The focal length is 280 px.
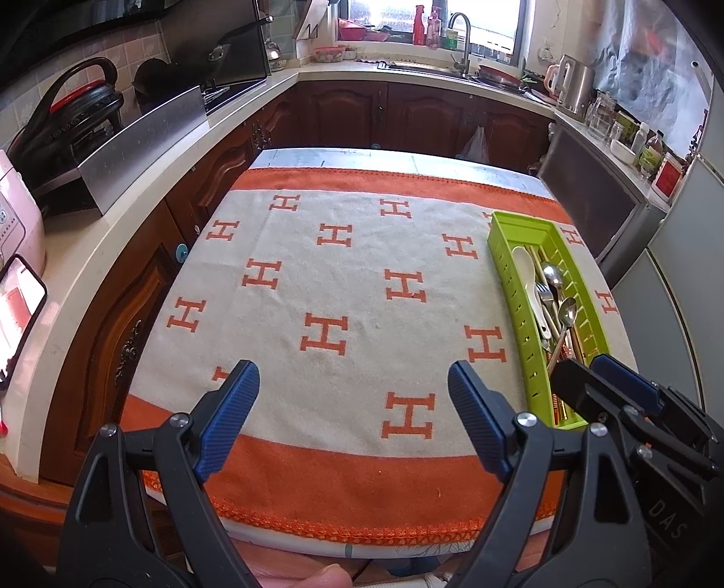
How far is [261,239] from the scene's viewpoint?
0.374 metres

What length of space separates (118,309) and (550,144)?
147.4 centimetres

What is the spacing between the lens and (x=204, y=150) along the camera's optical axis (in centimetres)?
43.5

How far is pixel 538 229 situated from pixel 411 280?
0.234m

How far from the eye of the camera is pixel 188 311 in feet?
0.976

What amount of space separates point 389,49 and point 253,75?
81.8cm

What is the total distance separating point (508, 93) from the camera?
2.675 ft

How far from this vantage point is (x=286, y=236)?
0.378 m

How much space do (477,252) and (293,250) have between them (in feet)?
0.832

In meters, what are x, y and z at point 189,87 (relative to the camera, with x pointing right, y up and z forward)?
(-0.486, 0.583, 0.556)

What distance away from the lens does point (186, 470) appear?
0.050 metres

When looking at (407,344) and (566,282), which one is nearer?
(407,344)

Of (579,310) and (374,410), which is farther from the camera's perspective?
(579,310)

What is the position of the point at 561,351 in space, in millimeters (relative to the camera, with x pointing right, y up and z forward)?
(239, -77, 251)

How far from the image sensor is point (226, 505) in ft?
0.560

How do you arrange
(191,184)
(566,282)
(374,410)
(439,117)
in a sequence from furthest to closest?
(439,117) > (191,184) > (566,282) > (374,410)

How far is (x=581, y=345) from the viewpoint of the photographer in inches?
10.28

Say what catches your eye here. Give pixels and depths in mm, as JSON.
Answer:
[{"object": "orange-and-cream cloth", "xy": [343, 289], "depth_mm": 322}]
